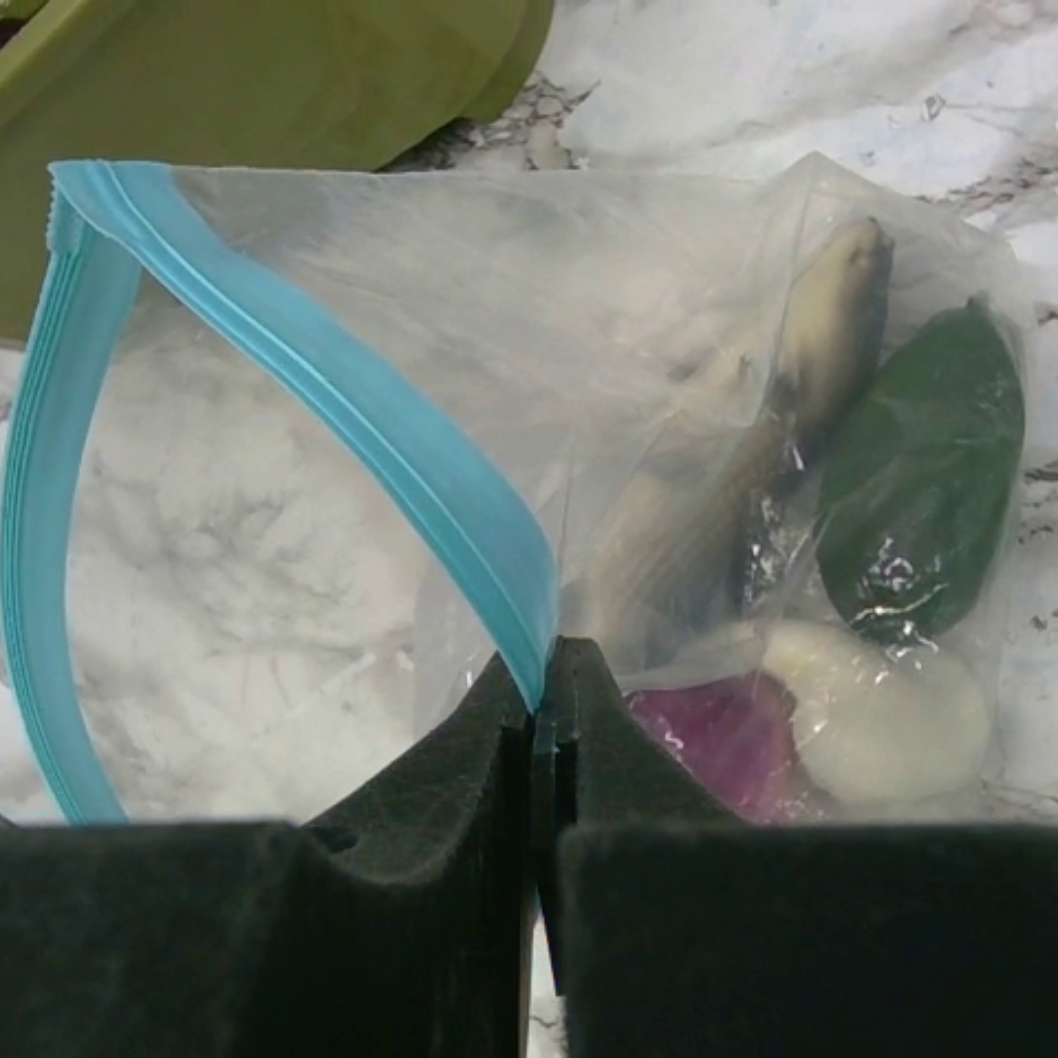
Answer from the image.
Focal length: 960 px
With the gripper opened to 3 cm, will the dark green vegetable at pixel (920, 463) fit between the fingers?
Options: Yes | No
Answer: No
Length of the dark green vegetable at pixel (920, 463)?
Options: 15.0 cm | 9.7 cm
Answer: 9.7 cm
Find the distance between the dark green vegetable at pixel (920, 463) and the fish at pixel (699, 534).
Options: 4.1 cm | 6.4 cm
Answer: 6.4 cm
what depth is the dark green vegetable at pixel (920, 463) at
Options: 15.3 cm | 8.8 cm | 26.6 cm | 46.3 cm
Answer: 26.6 cm
